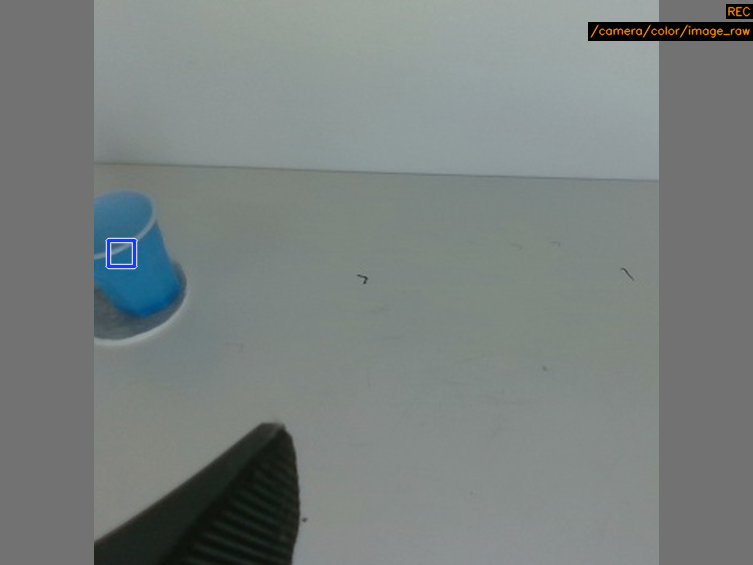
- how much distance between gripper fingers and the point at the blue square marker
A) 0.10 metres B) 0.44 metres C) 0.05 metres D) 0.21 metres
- B) 0.44 metres
